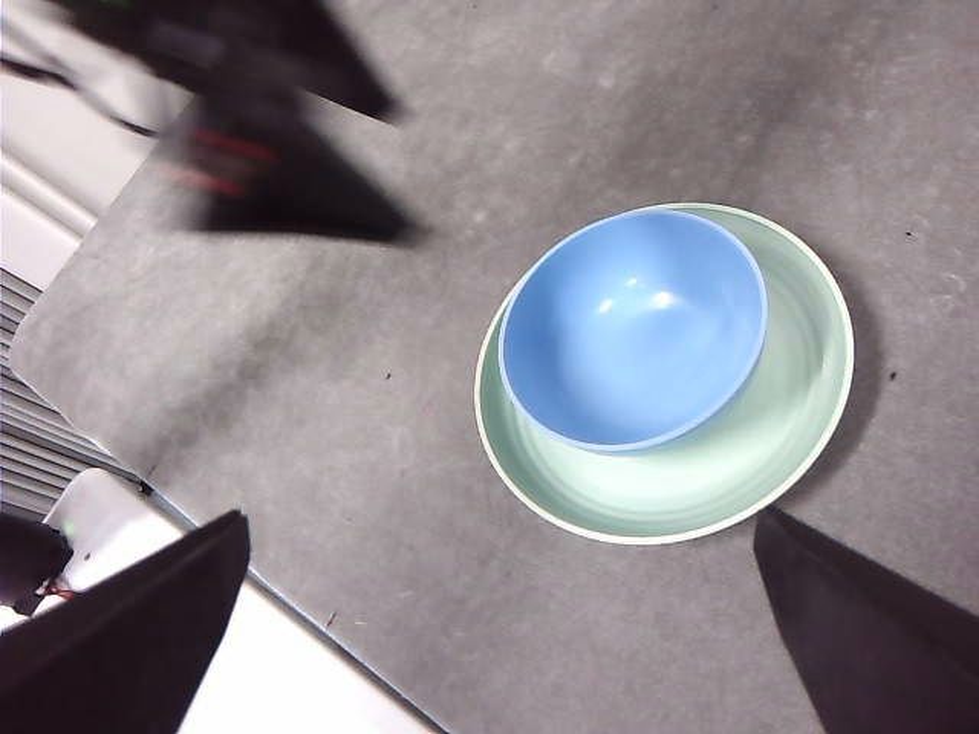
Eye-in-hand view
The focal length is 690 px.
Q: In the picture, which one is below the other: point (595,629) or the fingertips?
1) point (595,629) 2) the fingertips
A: 1)
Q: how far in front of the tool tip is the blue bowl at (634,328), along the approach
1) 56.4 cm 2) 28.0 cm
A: 2)
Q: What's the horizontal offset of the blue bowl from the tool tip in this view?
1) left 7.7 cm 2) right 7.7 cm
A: 2)
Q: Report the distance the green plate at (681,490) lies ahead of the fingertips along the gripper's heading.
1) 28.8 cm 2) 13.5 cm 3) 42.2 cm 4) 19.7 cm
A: 4)
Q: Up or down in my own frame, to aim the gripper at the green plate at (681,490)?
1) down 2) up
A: 1)
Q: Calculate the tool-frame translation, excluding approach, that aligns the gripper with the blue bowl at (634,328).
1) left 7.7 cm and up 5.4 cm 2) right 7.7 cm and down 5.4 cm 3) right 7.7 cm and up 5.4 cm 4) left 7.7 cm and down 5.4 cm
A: 2)
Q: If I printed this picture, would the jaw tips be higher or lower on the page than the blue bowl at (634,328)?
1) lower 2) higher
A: 1)
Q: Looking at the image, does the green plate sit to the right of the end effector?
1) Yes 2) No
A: 1)
